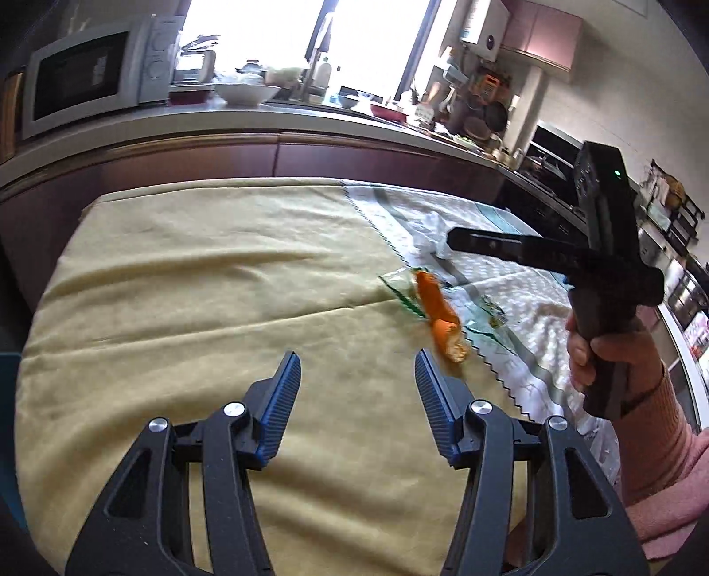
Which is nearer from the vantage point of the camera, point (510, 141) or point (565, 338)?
point (565, 338)

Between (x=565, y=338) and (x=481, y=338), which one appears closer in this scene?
(x=481, y=338)

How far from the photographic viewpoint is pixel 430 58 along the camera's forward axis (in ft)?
3.970

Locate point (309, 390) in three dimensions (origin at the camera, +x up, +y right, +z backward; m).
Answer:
(-0.062, -0.029, -0.150)

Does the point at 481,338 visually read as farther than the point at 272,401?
Yes

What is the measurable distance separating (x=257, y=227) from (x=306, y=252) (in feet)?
0.207

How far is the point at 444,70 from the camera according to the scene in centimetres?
119.0

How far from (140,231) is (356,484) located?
0.280 meters

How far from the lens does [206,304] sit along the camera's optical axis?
0.172 metres

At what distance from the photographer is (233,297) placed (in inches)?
7.30

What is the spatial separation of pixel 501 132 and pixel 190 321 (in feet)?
7.271

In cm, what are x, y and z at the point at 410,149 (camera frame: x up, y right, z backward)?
(47.8, 18.5, -85.1)

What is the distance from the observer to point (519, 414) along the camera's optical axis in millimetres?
174

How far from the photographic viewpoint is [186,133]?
15.20 inches

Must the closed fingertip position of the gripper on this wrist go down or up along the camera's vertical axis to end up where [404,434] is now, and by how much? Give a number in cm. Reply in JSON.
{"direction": "down", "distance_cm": 5.5}

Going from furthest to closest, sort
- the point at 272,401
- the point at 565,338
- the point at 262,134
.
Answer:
the point at 262,134 > the point at 565,338 > the point at 272,401

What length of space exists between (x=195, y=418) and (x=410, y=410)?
128 millimetres

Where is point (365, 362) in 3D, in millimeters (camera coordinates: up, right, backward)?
(-52, 5, -178)

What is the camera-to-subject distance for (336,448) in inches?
4.99

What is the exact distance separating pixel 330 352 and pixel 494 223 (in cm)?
51.7

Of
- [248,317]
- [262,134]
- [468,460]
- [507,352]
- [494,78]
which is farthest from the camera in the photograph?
[494,78]

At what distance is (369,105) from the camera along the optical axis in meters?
1.093

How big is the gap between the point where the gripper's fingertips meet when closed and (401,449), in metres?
0.066

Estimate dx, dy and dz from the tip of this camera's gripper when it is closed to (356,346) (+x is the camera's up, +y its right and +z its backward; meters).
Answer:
(-0.008, -0.001, -0.056)

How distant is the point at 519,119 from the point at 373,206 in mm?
1937

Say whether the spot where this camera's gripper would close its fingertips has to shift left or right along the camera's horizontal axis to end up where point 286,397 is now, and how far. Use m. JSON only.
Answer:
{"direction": "left", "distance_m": 0.027}

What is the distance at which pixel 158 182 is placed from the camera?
40.1 cm
